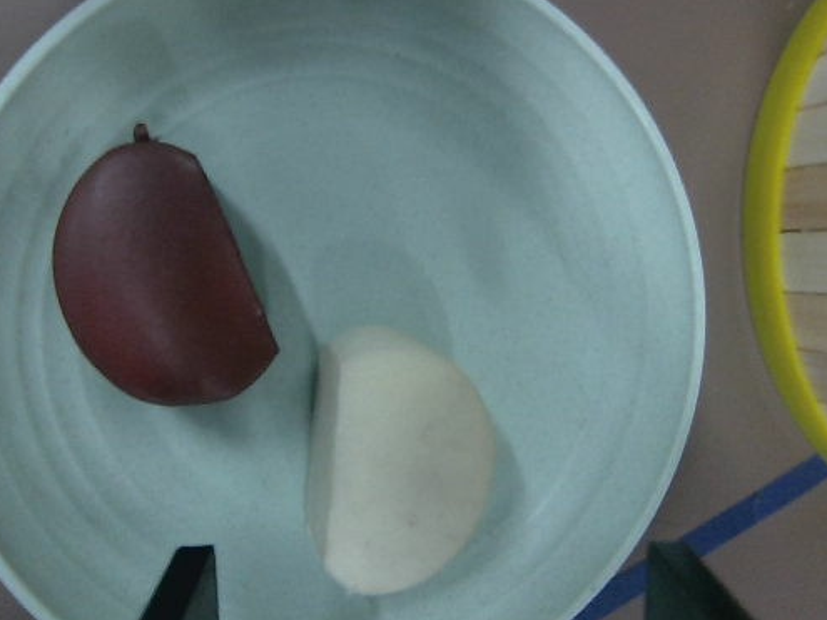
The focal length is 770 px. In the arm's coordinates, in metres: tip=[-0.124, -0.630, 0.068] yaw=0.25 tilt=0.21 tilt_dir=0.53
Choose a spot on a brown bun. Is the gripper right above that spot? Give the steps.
Brown bun: at (154, 288)
Going straight down, the gripper lands at: (399, 527)
Gap right in the image ≈ -0.054 m
Gap up in the image ≈ 0.058 m
Image right, in the arm's axes = (cos(yaw), sin(yaw)) = (cos(0.25), sin(0.25)) = (0.969, 0.247)
Image up, in the arm's axes = (-sin(yaw), cos(yaw)) = (-0.247, 0.969)
Move = gap right * image right + gap up * image up = -0.054 * (0.969, 0.247) + 0.058 * (-0.247, 0.969) = (-0.067, 0.043) m
Goal = tip + move = (-0.124, -0.630) + (-0.067, 0.043) = (-0.191, -0.587) m
Distance to move = sqrt((-0.067)^2 + 0.043^2) = 0.080 m
Lined up (within 0.02 m)? 0.080 >= 0.02, so no
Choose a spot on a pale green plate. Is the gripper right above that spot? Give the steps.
Pale green plate: at (497, 139)
Going straight down, the gripper lands at: (399, 527)
Gap right in the image ≈ 0.037 m
Gap up in the image ≈ 0.098 m
Image right, in the arm's axes = (cos(yaw), sin(yaw)) = (cos(0.25), sin(0.25)) = (0.969, 0.247)
Image up, in the arm's axes = (-sin(yaw), cos(yaw)) = (-0.247, 0.969)
Move = gap right * image right + gap up * image up = 0.037 * (0.969, 0.247) + 0.098 * (-0.247, 0.969) = (0.012, 0.104) m
Goal = tip + move = (-0.124, -0.630) + (0.012, 0.104) = (-0.112, -0.526) m
Distance to move = sqrt(0.012^2 + 0.104^2) = 0.105 m
Lined up (within 0.02 m)? 0.105 >= 0.02, so no
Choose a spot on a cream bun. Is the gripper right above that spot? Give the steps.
Cream bun: at (398, 463)
Going straight down, the gripper lands at: (399, 527)
Gap right in the image ≈ 0.000 m
Gap up in the image ≈ 0.016 m
Image right, in the arm's axes = (cos(yaw), sin(yaw)) = (cos(0.25), sin(0.25)) = (0.969, 0.247)
Image up, in the arm's axes = (-sin(yaw), cos(yaw)) = (-0.247, 0.969)
Move = gap right * image right + gap up * image up = 0.000 * (0.969, 0.247) + 0.016 * (-0.247, 0.969) = (-0.004, 0.016) m
Goal = tip + move = (-0.124, -0.630) + (-0.004, 0.016) = (-0.128, -0.614) m
Distance to move = sqrt((-0.004)^2 + 0.016^2) = 0.016 m
Lined up (within 0.02 m)? 0.016 < 0.02, so yes
